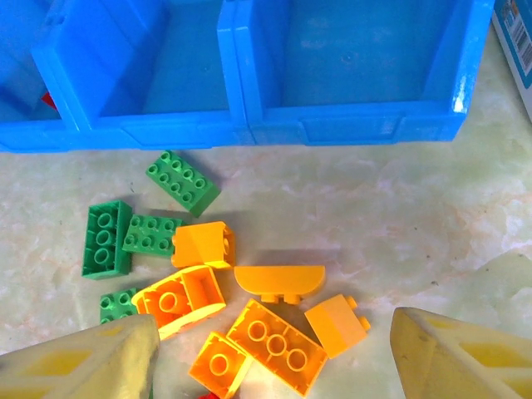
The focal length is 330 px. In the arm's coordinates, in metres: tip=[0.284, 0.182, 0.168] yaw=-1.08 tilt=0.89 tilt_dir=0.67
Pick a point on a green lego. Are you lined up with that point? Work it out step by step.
Green lego: pixel (189, 187)
Going straight down, the gripper lands at: (316, 339)
Offset right in the image ≈ -0.100 m
Offset up in the image ≈ 0.124 m
Image right, in the arm's axes = (cos(yaw), sin(yaw)) = (cos(-1.08), sin(-1.08)) = (0.471, -0.882)
Image up, in the arm's axes = (-sin(yaw), cos(yaw)) = (0.882, 0.471)
Move = offset right × image right + offset up × image up = -0.100 × (0.471, -0.882) + 0.124 × (0.882, 0.471) = (0.062, 0.147) m
New position = tip + move = (0.284, 0.182) + (0.062, 0.147) = (0.346, 0.329) m
Length of the move = √(0.062² + 0.147²) = 0.160 m
Lined up (within 0.02 m)? 0.160 ≥ 0.02, so no
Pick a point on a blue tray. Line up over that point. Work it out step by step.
Blue tray: pixel (139, 74)
Going straight down, the gripper lands at: (316, 339)
Offset right in the image ≈ -0.166 m
Offset up in the image ≈ 0.262 m
Image right, in the arm's axes = (cos(yaw), sin(yaw)) = (cos(-1.08), sin(-1.08)) = (0.471, -0.882)
Image up, in the arm's axes = (-sin(yaw), cos(yaw)) = (0.882, 0.471)
Move = offset right × image right + offset up × image up = -0.166 × (0.471, -0.882) + 0.262 × (0.882, 0.471) = (0.153, 0.270) m
New position = tip + move = (0.284, 0.182) + (0.153, 0.270) = (0.437, 0.452) m
Length of the move = √(0.153² + 0.270²) = 0.310 m
Lined up already (within 0.02 m)? 0.310 ≥ 0.02, so no
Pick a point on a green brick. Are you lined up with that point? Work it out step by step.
Green brick: pixel (150, 233)
Going straight down, the gripper lands at: (316, 339)
Offset right in the image ≈ -0.132 m
Offset up in the image ≈ 0.085 m
Image right, in the arm's axes = (cos(yaw), sin(yaw)) = (cos(-1.08), sin(-1.08)) = (0.471, -0.882)
Image up, in the arm's axes = (-sin(yaw), cos(yaw)) = (0.882, 0.471)
Move = offset right × image right + offset up × image up = -0.132 × (0.471, -0.882) + 0.085 × (0.882, 0.471) = (0.013, 0.156) m
New position = tip + move = (0.284, 0.182) + (0.013, 0.156) = (0.297, 0.338) m
Length of the move = √(0.013² + 0.156²) = 0.157 m
Lined up (within 0.02 m)? 0.157 ≥ 0.02, so no
